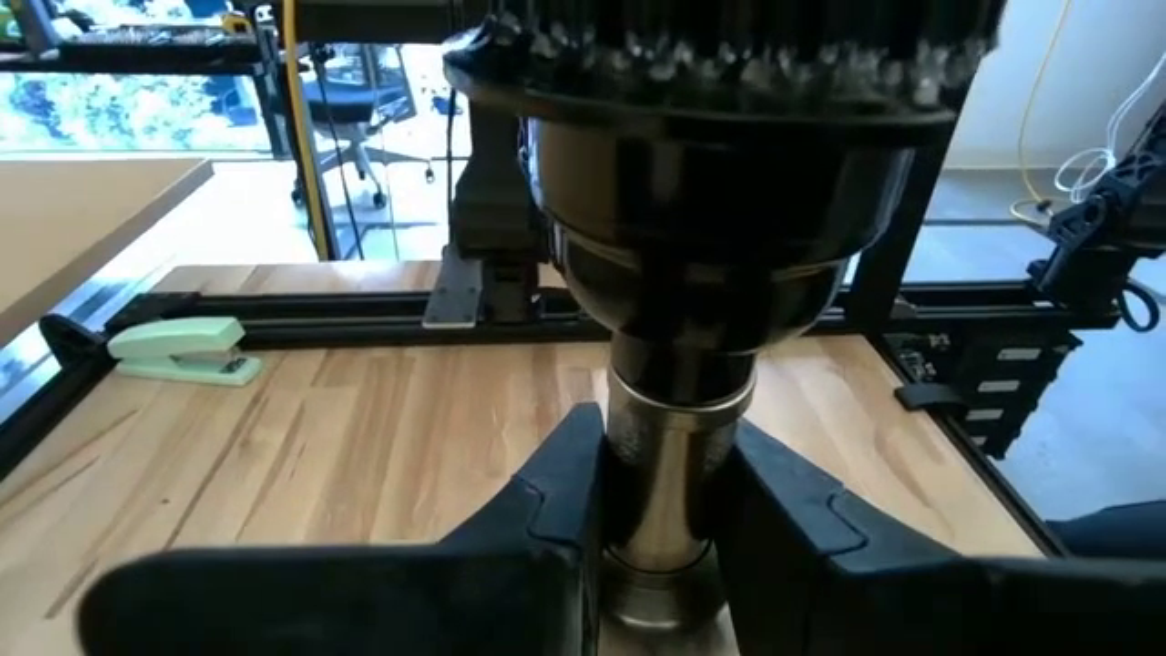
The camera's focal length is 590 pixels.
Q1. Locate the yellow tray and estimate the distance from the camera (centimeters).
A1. Not found.

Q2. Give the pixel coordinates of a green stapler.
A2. (183, 347)

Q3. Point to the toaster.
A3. Not in view.

